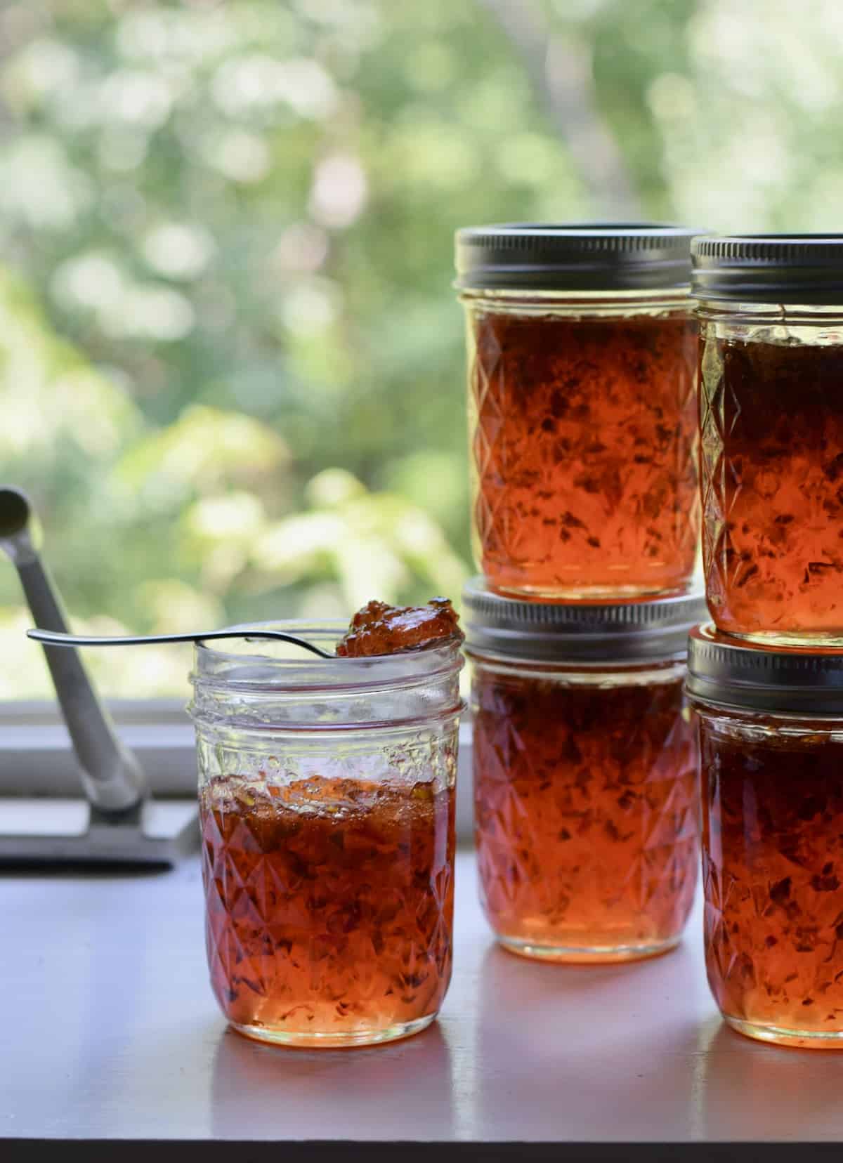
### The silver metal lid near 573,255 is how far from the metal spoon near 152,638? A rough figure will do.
155 mm.

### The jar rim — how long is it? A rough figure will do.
69 mm.

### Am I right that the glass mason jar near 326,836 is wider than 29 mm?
Yes.

